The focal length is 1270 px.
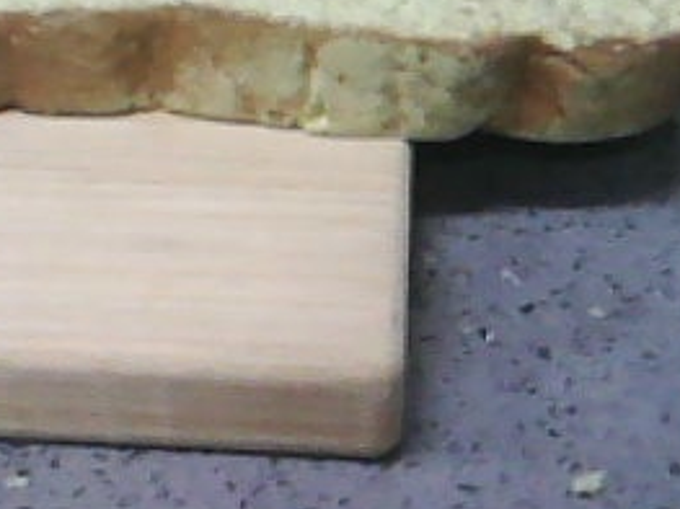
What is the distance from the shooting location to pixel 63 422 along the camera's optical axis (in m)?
0.18

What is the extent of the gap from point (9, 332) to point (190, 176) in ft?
0.15

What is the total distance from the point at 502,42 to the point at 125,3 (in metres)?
0.07

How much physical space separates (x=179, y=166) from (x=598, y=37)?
0.07 meters

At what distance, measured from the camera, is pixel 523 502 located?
0.572 feet

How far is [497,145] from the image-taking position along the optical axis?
25.3 centimetres

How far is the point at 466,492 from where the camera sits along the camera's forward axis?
175 mm

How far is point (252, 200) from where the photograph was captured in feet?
0.68

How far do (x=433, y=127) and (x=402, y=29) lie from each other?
0.02 meters

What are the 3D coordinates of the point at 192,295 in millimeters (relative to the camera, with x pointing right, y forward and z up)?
(-22, 187, -6)

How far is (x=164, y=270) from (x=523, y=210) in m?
0.07

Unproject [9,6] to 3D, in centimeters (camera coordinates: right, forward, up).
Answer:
(-5.8, 22.1, 4.3)

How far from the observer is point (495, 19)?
22.0 centimetres

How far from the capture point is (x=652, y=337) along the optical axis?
204mm

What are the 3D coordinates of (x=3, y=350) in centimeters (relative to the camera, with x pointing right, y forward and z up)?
(-4.7, 17.7, -1.3)

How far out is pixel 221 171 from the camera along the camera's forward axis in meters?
0.21

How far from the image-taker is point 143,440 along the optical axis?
0.18 m

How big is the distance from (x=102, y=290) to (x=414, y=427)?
0.05 metres
